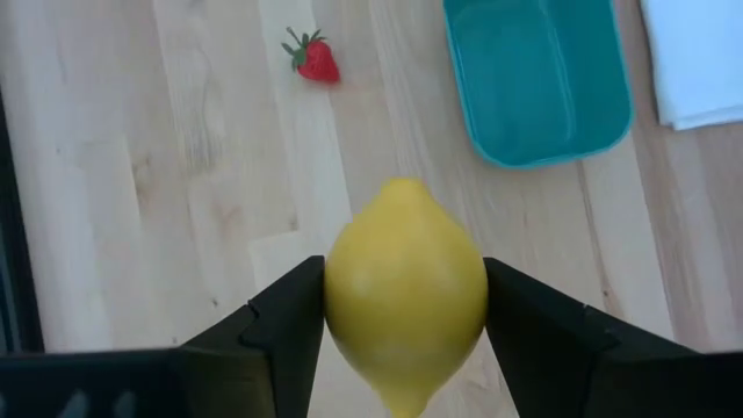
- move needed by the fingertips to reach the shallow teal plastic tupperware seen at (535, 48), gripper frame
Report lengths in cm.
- 11.9cm to the right, 7.7cm up and 23.2cm forward
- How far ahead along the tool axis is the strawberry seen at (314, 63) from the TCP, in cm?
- Around 22.2cm
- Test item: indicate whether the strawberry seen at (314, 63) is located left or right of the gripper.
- Left
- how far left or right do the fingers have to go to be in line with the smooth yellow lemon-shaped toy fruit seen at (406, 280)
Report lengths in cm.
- 0.3cm to the left
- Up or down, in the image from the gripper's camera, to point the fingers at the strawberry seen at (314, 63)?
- Up
